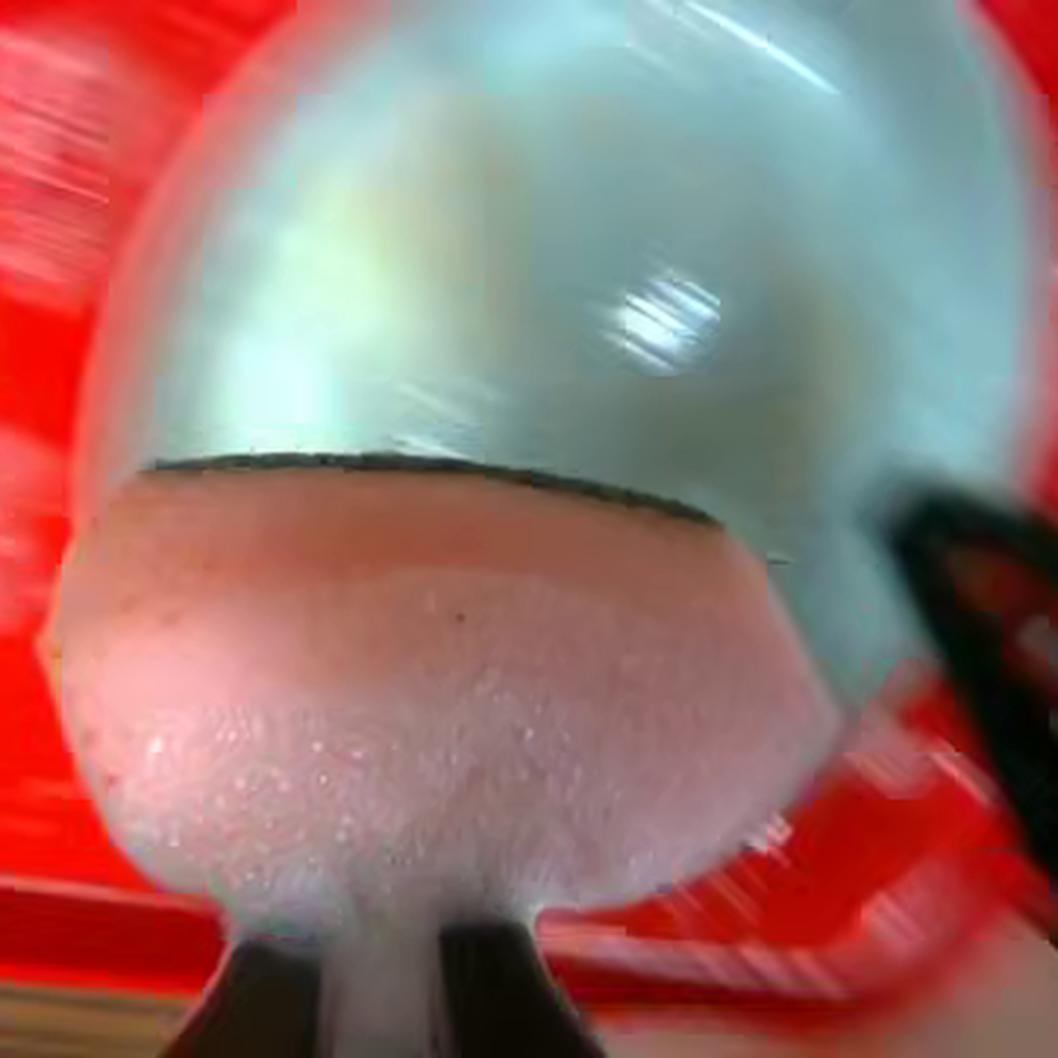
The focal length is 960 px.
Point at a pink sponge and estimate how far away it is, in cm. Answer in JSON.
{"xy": [436, 721], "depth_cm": 6.9}
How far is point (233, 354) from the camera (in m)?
0.17
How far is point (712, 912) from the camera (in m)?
0.27
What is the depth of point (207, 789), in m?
0.07
